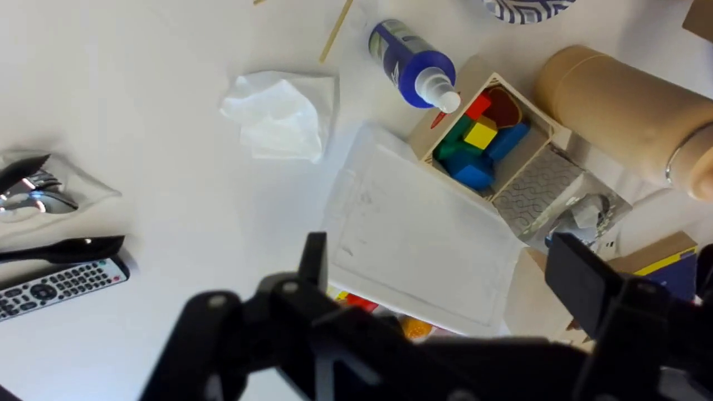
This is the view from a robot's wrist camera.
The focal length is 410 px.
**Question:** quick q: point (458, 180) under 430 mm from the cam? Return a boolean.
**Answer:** False

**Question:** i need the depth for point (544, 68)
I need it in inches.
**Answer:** 21.0 in, roughly.

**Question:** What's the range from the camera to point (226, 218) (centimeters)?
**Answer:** Depth: 57.2 cm.

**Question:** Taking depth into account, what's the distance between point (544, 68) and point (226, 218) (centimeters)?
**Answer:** 47.2 cm or so.

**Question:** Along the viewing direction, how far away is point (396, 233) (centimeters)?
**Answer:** Depth: 54.7 cm.

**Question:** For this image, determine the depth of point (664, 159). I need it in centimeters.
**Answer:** Point (664, 159) sits about 37.6 cm away.

